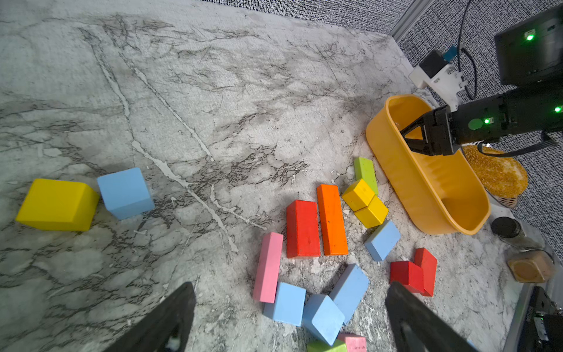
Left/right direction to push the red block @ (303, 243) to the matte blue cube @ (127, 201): left.
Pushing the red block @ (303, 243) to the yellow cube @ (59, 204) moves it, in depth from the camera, closer
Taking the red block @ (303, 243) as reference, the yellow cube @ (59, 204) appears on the left side in the photo.
